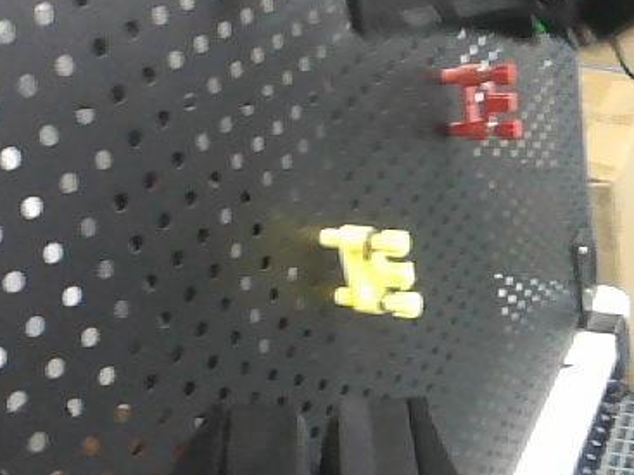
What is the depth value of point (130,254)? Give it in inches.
11.8
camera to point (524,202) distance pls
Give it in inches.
25.8
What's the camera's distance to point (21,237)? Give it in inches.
10.1
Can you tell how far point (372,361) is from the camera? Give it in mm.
462
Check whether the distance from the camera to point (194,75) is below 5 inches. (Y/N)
N
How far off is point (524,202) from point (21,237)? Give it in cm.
47.0
